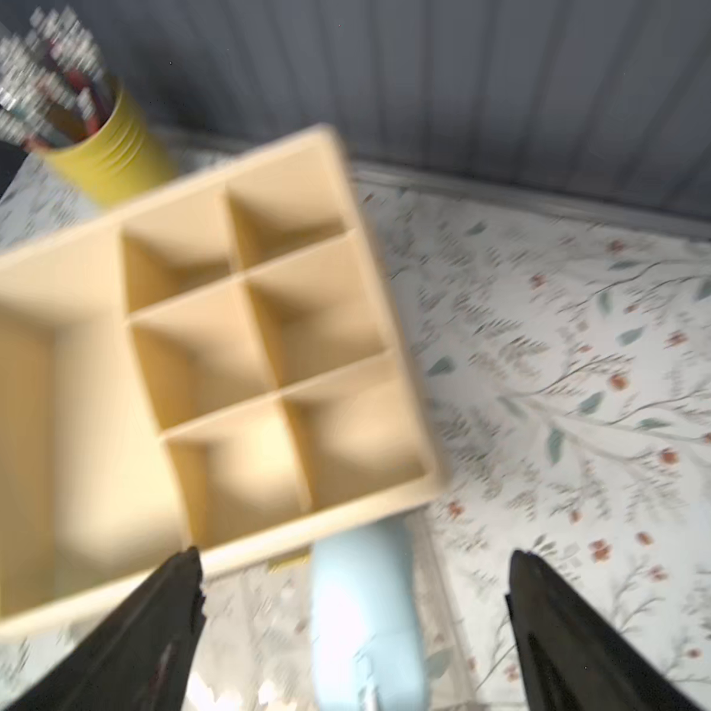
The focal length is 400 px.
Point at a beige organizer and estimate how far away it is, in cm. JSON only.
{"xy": [181, 391], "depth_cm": 20.3}
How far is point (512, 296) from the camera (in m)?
0.44
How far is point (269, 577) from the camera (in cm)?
39.2
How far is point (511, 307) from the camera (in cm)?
43.8
